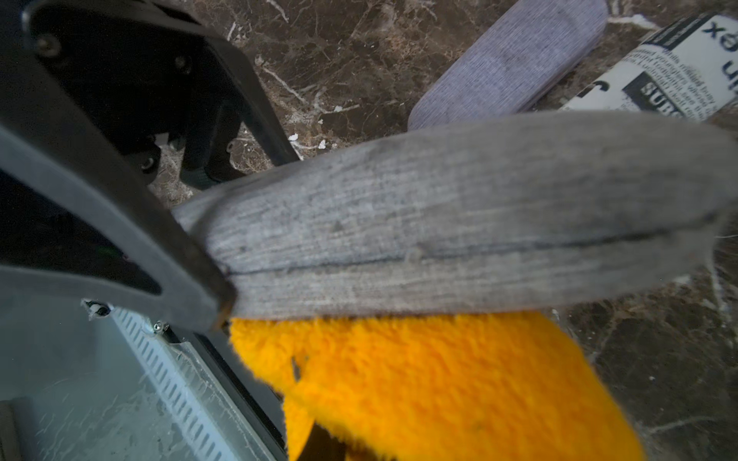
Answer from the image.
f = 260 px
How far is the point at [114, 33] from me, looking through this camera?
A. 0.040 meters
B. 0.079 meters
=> B
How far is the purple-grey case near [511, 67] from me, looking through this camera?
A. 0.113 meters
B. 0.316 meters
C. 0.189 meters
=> C
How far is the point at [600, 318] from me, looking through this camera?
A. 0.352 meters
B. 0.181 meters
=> B
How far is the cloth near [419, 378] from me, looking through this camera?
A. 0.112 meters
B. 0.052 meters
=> B
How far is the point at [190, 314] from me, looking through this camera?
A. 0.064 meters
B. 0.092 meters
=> A
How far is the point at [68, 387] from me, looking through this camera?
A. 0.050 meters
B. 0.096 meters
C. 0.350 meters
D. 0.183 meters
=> C
